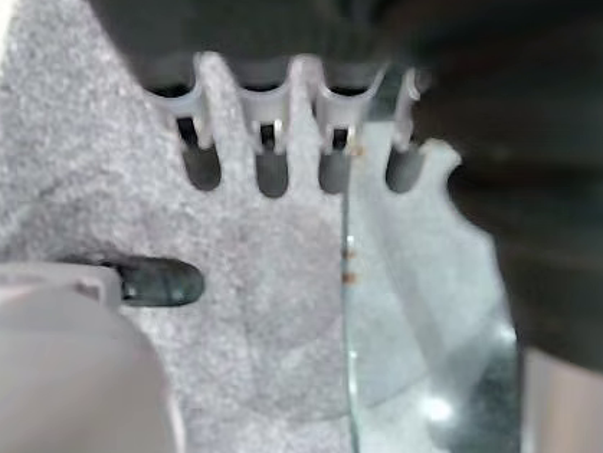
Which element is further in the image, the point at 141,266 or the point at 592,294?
the point at 141,266

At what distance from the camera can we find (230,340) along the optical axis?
0.67 meters

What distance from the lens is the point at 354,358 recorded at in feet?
1.03

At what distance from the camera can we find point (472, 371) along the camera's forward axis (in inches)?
13.16

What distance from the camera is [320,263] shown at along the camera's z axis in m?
0.72

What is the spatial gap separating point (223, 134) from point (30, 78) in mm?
254

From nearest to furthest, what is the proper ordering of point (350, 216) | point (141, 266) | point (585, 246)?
point (585, 246), point (350, 216), point (141, 266)

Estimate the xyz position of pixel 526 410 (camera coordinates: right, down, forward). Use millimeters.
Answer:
(32, 26, 59)

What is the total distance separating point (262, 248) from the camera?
2.263 feet

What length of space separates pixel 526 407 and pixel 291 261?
0.65m

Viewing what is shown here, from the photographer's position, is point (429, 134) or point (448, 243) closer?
point (429, 134)

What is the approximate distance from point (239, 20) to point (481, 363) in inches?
13.02

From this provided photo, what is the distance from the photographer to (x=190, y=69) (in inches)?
4.75

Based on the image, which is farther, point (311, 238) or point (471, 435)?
point (311, 238)

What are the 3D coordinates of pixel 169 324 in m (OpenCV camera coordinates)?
(-0.194, 0.145, 0.641)

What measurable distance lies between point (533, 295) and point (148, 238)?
0.64 metres

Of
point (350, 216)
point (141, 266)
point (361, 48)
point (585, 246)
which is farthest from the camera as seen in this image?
point (141, 266)

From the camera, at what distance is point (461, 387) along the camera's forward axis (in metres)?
0.33

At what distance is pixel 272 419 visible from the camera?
2.219 ft

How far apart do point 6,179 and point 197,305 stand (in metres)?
0.30

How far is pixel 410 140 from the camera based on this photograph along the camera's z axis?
0.422ft

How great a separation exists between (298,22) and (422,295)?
0.934ft

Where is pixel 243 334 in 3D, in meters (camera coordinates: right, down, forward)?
(-0.089, 0.168, 0.672)
